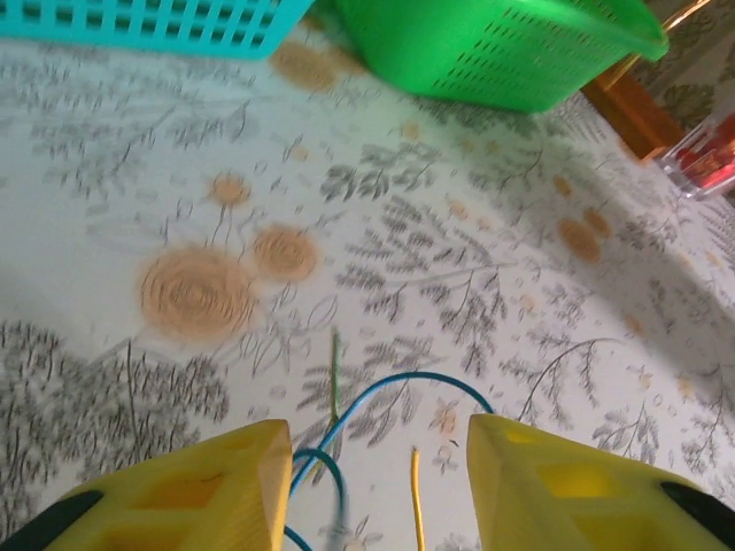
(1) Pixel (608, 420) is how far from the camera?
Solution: 9.1 in.
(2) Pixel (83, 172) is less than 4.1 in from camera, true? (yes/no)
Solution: No.
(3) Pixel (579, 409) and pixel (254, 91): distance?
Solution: 9.3 in.
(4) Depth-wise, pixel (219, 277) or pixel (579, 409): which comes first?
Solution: Pixel (219, 277).
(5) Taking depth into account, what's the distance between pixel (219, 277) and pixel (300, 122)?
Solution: 4.4 in.
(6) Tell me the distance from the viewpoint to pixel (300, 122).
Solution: 9.6 in.
